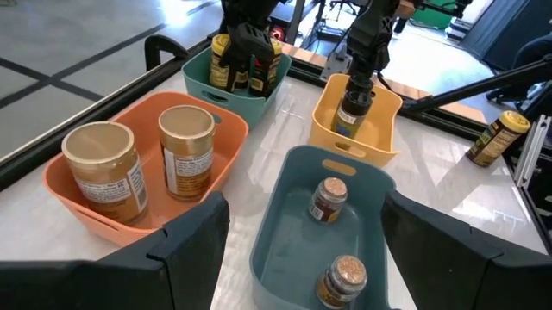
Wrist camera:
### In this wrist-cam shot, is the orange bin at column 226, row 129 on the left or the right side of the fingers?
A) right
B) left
B)

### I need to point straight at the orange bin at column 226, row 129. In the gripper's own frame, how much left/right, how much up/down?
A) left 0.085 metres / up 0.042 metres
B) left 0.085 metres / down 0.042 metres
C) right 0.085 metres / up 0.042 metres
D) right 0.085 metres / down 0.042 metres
B)

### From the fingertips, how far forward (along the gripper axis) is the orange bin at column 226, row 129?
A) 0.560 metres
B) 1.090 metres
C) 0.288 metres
C)

